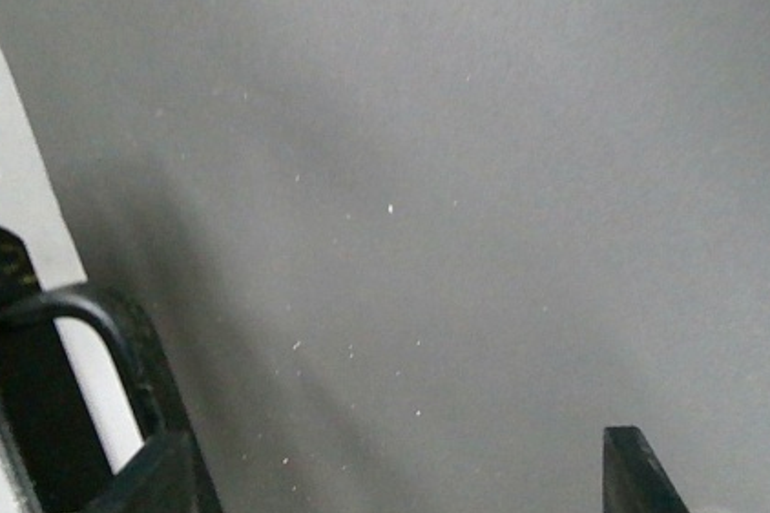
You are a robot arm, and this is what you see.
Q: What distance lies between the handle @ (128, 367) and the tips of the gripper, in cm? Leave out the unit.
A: 9.2
